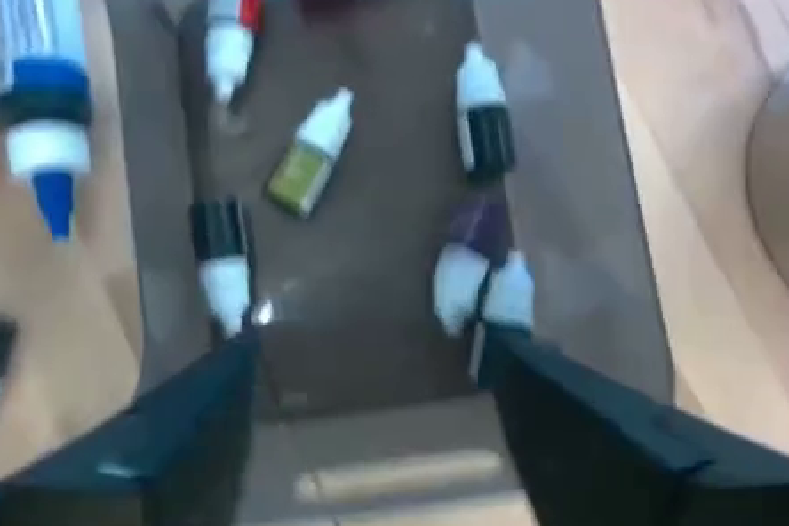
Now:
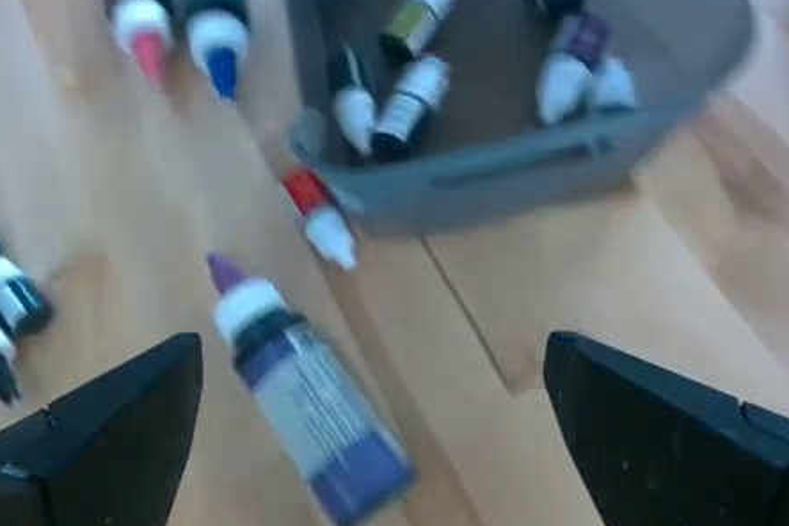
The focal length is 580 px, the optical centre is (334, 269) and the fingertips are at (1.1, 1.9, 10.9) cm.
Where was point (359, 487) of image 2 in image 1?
out of view
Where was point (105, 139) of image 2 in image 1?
out of view
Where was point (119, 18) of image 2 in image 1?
out of view
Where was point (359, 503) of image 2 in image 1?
out of view
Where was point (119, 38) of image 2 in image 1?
out of view
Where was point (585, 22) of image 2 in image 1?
[496, 210]
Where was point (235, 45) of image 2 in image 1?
[71, 167]
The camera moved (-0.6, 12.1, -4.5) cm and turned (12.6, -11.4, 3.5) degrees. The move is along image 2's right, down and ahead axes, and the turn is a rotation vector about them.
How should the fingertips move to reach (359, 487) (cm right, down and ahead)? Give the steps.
Same point in image 1: out of view, so can't triangulate
Depth by eye: about 19.1 cm
Right of the camera = (x - centre x) * depth / focal length = (359 - 334) * 19.1 / 580 = 0.8 cm
Down from the camera = (y - centre y) * depth / focal length = (487 - 269) * 19.1 / 580 = 7.2 cm
From the fingertips = (right, down, depth) - fingertips = (0.8, 7.2, 19.1) - (1.1, 1.9, 10.9) = (-0.3, 5.3, 8.2) cm
Would closing now pinch that exact spot? no
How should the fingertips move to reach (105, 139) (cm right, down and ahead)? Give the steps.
Same point in image 1: out of view, so can't triangulate
Depth by eye: about 30.0 cm
Right of the camera = (x - centre x) * depth / focal length = (105 - 334) * 30.0 / 580 = -11.8 cm
Down from the camera = (y - centre y) * depth / focal length = (139 - 269) * 30.0 / 580 = -6.7 cm
From the fingertips = (right, down, depth) - fingertips = (-11.8, -6.7, 30.0) - (1.1, 1.9, 10.9) = (-12.9, -8.6, 19.1) cm
Would closing now pinch that exact spot? no
